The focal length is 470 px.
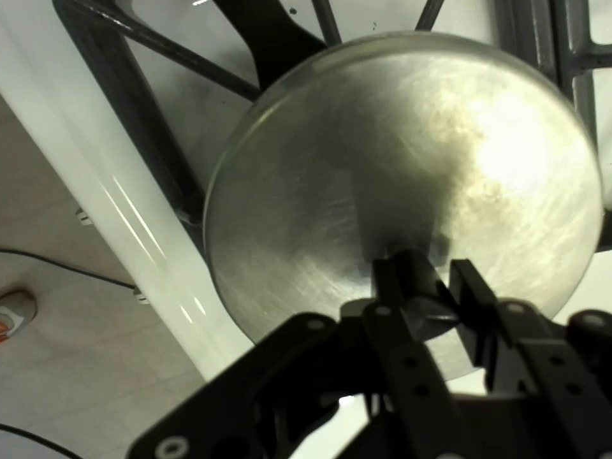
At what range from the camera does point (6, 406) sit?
1.636 metres

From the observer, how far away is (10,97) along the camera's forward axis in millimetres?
245

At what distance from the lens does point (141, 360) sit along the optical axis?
5.147ft

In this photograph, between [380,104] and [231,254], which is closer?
[380,104]

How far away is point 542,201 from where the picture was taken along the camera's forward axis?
0.516 feet

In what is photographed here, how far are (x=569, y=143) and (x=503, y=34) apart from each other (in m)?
0.128

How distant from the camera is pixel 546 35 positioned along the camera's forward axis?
0.768 ft

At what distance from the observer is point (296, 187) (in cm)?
15.4

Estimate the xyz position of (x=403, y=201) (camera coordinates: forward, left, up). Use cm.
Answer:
(15.7, -3.3, 0.9)

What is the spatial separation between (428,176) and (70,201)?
132.5 centimetres

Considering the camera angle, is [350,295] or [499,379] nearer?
[499,379]

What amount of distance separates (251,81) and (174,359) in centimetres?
146.8

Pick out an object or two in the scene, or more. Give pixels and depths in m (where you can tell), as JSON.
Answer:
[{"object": "small dark knob", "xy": [421, 280], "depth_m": 0.148}, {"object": "dark handle", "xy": [275, 37]}, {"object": "shoe", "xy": [11, 312], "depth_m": 1.381}, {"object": "lid", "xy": [339, 166], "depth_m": 0.150}]

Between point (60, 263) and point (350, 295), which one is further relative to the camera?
point (60, 263)

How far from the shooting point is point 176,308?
31.1cm

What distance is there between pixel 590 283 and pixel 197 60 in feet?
1.013

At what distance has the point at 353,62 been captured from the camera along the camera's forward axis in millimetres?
136

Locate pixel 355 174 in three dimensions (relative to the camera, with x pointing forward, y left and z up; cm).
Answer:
(15.2, -1.6, 1.8)
